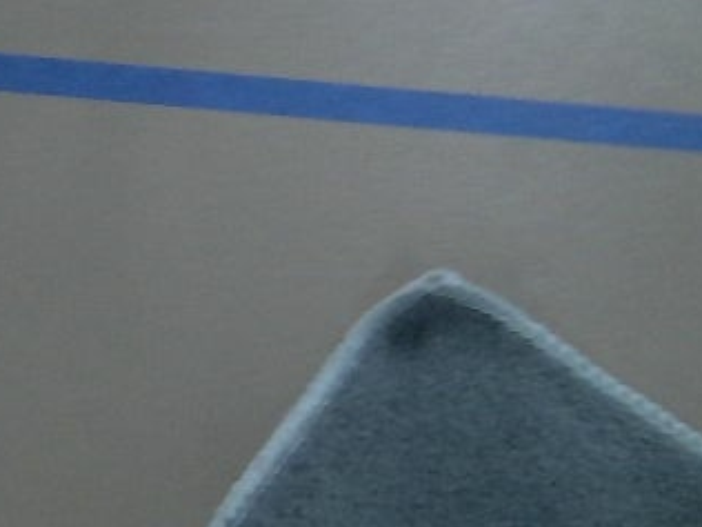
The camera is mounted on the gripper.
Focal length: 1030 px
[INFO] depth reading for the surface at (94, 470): 23.5 centimeters.
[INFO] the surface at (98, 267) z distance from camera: 24.7 centimeters.
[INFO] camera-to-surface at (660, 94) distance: 26.8 centimeters.
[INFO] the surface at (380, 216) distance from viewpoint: 25.5 centimeters.
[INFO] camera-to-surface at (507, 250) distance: 25.5 centimeters.
